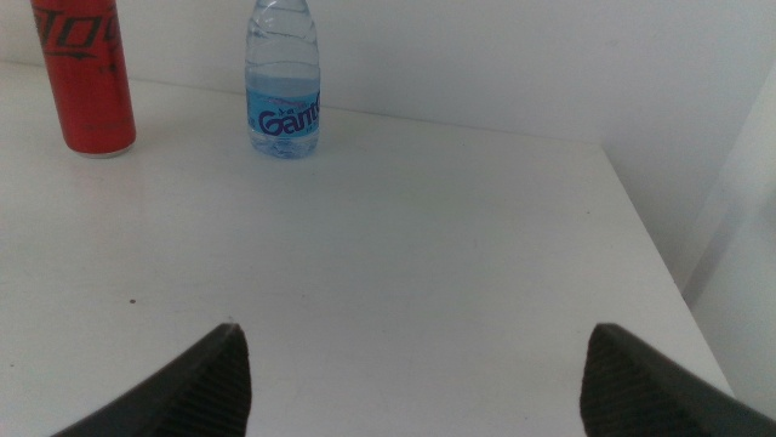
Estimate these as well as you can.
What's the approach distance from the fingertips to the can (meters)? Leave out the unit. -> 0.338
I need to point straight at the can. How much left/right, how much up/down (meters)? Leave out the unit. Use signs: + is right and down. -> -0.244, -0.027
